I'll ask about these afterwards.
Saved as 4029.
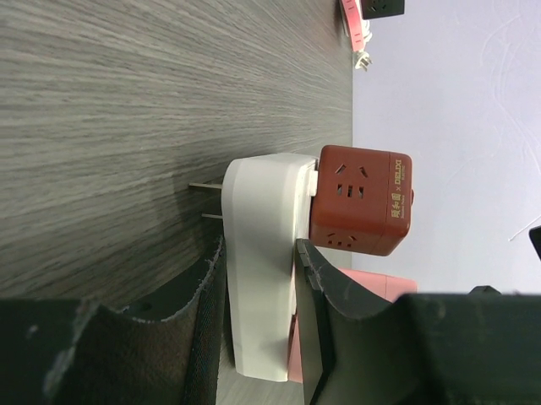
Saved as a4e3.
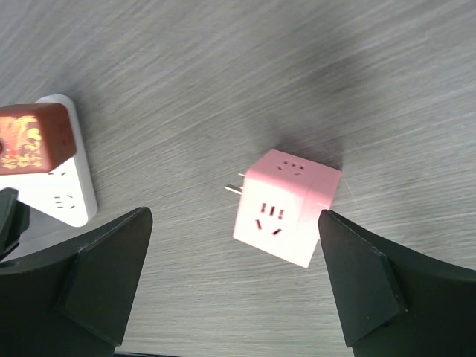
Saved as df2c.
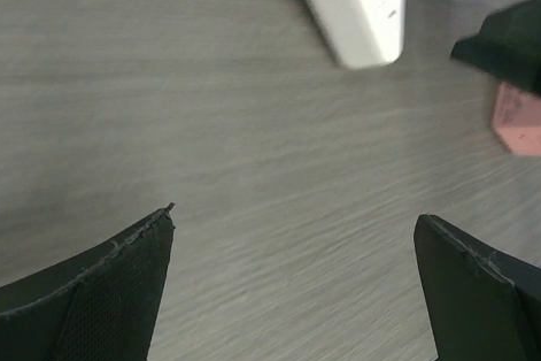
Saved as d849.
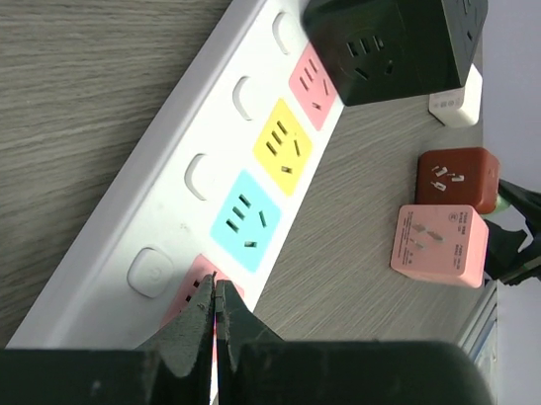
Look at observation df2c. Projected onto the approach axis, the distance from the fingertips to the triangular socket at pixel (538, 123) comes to 19 centimeters.
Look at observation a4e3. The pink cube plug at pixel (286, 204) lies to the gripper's right.
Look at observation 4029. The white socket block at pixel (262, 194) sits 3 centimeters from the gripper's fingertips.
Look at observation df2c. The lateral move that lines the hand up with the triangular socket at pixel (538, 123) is 20 centimeters to the right.
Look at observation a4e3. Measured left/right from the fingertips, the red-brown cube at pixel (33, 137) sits 17 centimeters to the left.
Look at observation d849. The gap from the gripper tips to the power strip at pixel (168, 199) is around 4 centimeters.
